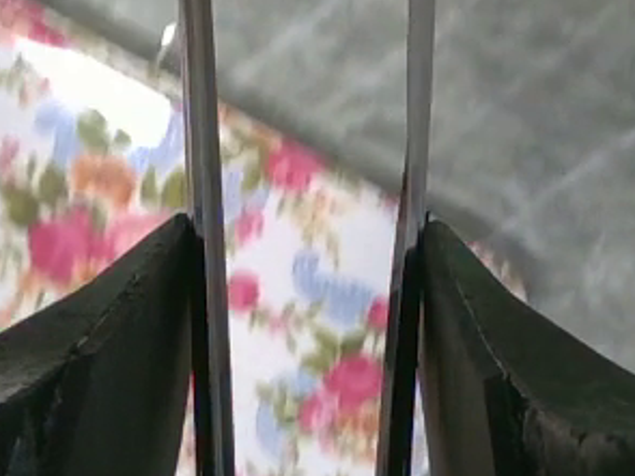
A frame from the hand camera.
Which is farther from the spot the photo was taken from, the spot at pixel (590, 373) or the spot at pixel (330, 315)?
the spot at pixel (330, 315)
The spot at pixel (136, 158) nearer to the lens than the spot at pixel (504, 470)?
no
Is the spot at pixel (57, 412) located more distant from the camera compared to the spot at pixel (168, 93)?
no
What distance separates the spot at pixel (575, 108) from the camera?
29.4 centimeters
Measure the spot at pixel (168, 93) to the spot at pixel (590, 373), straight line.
23.8 centimeters
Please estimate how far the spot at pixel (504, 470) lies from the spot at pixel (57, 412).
4.1 centimeters
